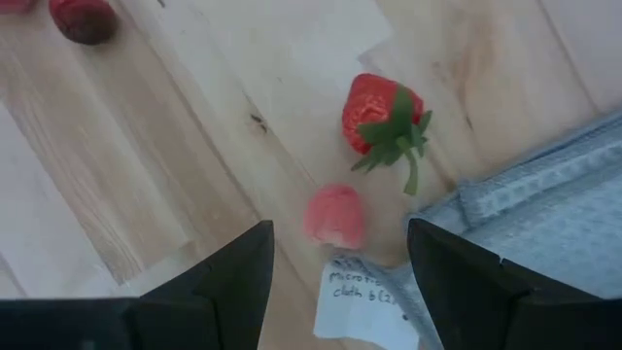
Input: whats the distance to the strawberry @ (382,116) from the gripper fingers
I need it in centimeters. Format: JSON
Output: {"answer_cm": 4.4}
